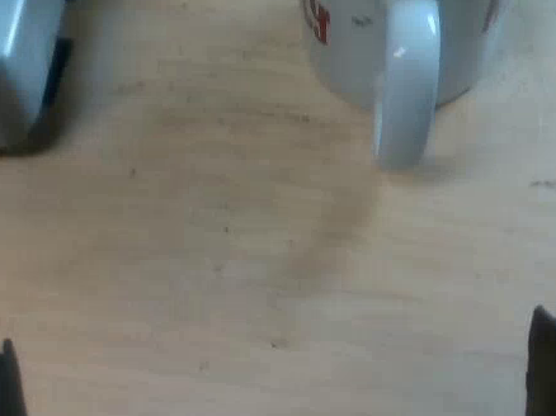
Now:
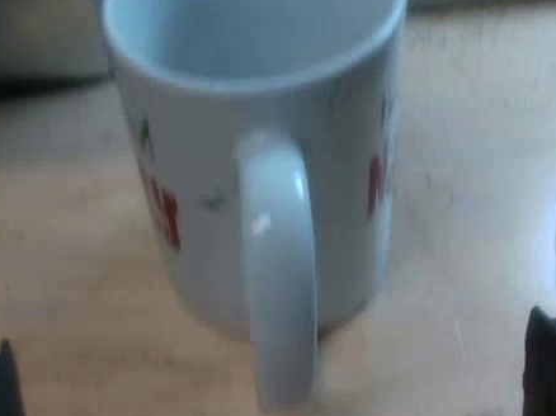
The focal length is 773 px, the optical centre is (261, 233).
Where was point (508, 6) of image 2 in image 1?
out of view
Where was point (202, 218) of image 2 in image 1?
[347, 34]
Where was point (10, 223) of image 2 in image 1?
[177, 0]
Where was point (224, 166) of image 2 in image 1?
[372, 2]
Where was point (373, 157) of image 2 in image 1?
out of view
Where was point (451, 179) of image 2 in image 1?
out of view
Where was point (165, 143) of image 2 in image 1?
out of view
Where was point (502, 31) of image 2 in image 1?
out of view
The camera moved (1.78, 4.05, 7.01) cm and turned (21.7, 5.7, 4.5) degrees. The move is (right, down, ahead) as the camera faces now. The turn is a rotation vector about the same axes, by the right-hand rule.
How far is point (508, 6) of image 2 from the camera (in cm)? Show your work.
Same point in image 1: out of view, so can't triangulate
Depth ≈ 37.3 cm
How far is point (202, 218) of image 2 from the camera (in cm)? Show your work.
Same point in image 1: (347, 34)
Lens distortion: small
With the camera's turn undone = (347, 34) rotated by (-21.7, -5.7, -4.5) degrees = (264, 329)
Parallax in y = 329 − 218 = 111 px
Pixels from centre = 329 − 233 = 96 px
Depth = (focal length × move down − pixels from centre × move ahead) ÷ parallax = (773 × 4.05 − 96 × 7.01) ÷ 111 = (3130.65 − 672.96) ÷ 111 = 2457.69 ÷ 111 = 22.1 cm
